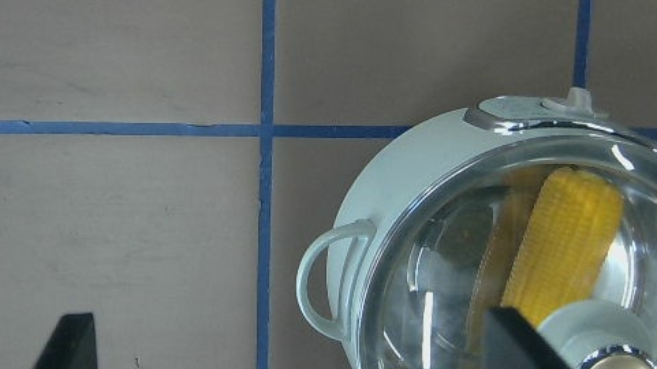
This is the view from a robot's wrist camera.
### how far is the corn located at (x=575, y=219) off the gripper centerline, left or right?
Approximately 20.6 cm to the right.

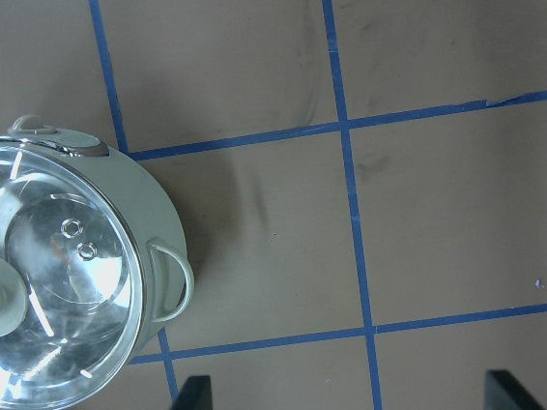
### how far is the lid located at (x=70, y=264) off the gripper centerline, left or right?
Approximately 24.6 cm to the left.

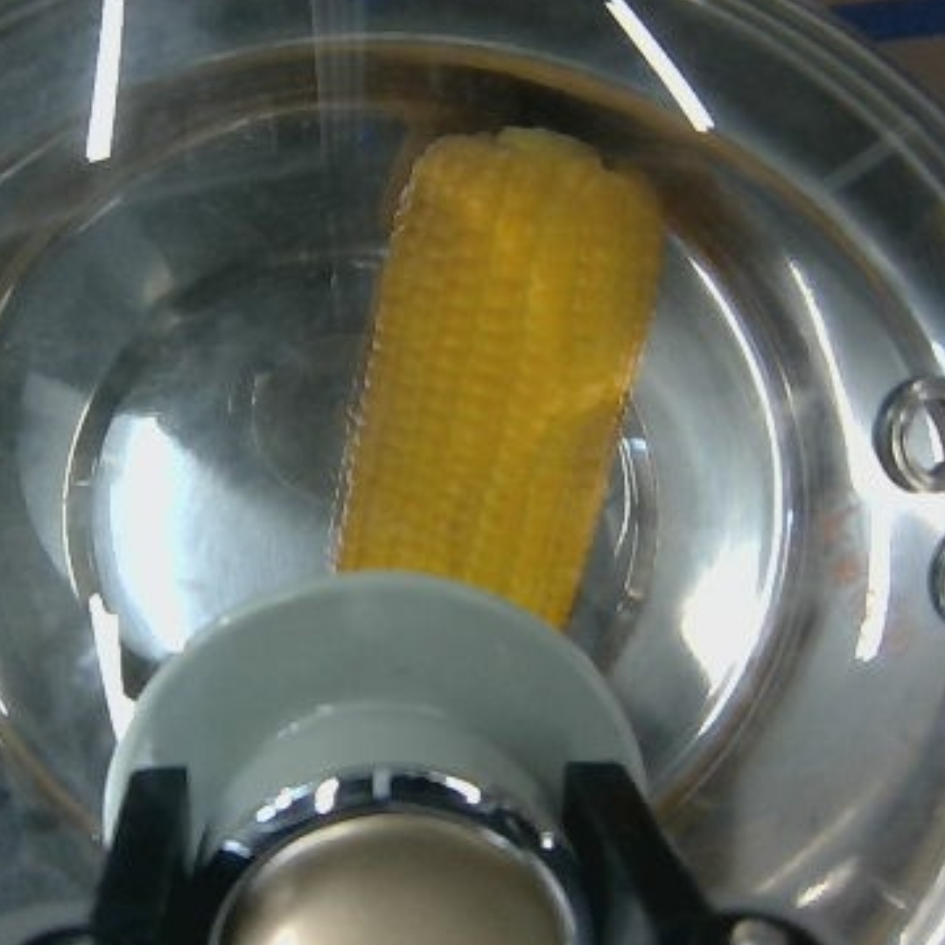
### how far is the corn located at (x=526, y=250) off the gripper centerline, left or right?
Approximately 2.9 cm to the right.

